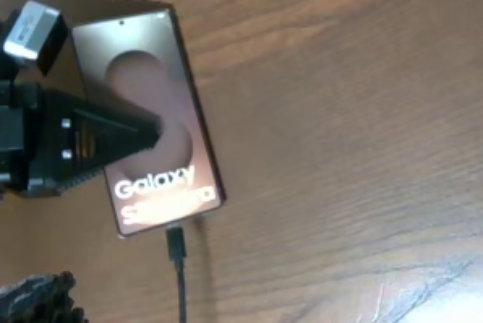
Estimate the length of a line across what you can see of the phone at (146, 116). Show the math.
Real span ≈ 16.6 cm
Edge pixels: (122, 18), (173, 221)
Span in the image = √((173 − 122)² + (221 − 18)²) = 209 px
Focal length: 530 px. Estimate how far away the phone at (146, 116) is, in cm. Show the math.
Distance = focal length × real span ÷ span in the image = 530 × 16.6 ÷ 209 = 42.1 cm
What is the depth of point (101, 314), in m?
0.44
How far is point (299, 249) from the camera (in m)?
0.38
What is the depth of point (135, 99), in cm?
41.3
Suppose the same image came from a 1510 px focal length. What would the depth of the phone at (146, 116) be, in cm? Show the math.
Distance = focal length × real span ÷ span in the image = 1510 × 16.6 ÷ 209 = 119.9 cm
